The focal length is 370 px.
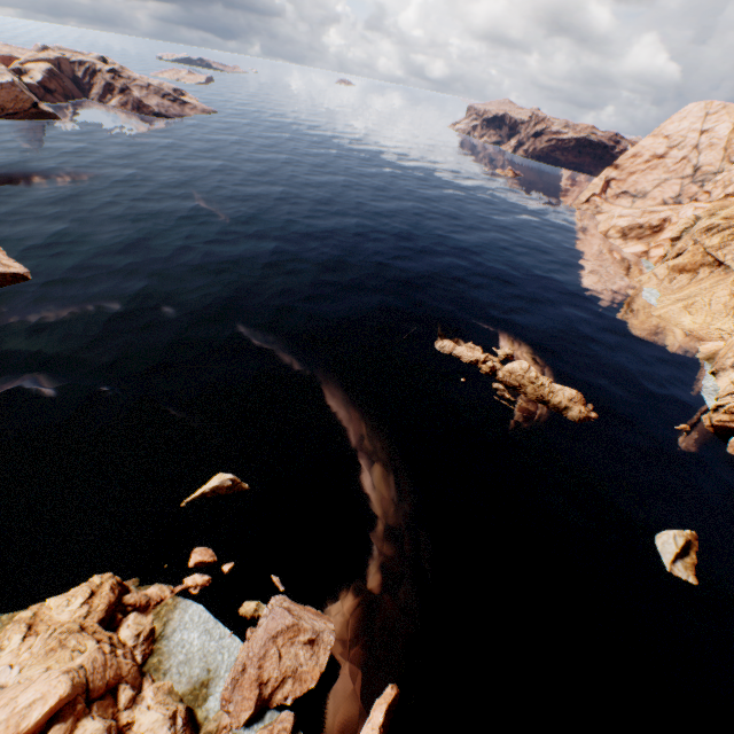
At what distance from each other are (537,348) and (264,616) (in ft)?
133

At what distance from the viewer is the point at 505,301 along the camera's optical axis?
54.0m

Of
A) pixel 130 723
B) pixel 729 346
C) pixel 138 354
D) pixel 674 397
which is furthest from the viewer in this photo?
pixel 729 346

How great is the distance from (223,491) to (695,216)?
87.1m

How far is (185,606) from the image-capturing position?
2042 cm

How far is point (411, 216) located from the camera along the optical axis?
76500 mm

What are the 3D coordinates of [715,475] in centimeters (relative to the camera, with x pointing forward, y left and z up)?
(3391, -3216, -1001)

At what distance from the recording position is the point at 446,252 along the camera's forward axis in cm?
6444

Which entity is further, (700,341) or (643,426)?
(700,341)

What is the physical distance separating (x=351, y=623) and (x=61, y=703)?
13026 mm

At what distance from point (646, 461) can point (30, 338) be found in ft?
191

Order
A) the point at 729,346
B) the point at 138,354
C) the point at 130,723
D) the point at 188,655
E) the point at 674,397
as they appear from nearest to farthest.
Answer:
the point at 130,723, the point at 188,655, the point at 138,354, the point at 674,397, the point at 729,346

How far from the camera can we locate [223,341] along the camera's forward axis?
124 ft

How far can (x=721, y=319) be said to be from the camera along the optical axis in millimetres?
53062

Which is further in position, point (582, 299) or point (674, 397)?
point (582, 299)

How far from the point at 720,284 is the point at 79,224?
9458cm

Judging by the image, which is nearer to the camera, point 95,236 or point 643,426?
point 643,426

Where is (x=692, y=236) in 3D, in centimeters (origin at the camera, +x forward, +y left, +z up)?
(6362, -5637, 2257)

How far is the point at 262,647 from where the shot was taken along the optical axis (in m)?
18.2

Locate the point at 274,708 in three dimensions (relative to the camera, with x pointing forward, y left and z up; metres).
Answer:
(17.86, 4.49, -16.60)

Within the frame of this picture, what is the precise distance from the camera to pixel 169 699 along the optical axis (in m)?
16.6

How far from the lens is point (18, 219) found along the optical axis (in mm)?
50812

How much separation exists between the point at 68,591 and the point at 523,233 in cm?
8739
